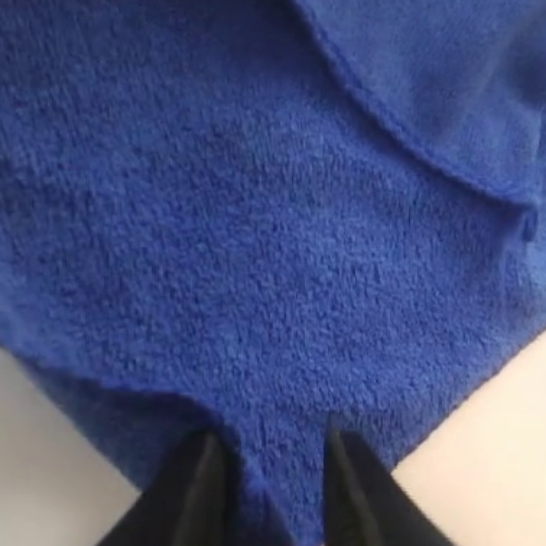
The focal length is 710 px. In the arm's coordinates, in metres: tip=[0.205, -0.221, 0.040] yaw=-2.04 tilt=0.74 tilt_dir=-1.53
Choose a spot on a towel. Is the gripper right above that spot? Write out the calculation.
Towel: pixel (237, 195)
Going straight down, the gripper lands at: (225, 465)
Error right in the image ~ 0.008 m
Error up in the image ~ 0.050 m
Image right, in the arm's axes = (cos(yaw), sin(yaw)) = (cos(-2.04), sin(-2.04)) = (-0.452, -0.892)
Image up, in the arm's axes = (-sin(yaw), cos(yaw)) = (0.892, -0.452)
Move = error right * image right + error up * image up = 0.008 * (-0.452, -0.892) + 0.050 * (0.892, -0.452) = (0.041, -0.030) m
Target = tip + move = (0.205, -0.221) + (0.041, -0.030) = (0.246, -0.251) m
Length of the move = sqrt(0.041**2 + (-0.030)**2) = 0.051 m
Lined up (within 0.02 m)? 0.051 >= 0.02, so no
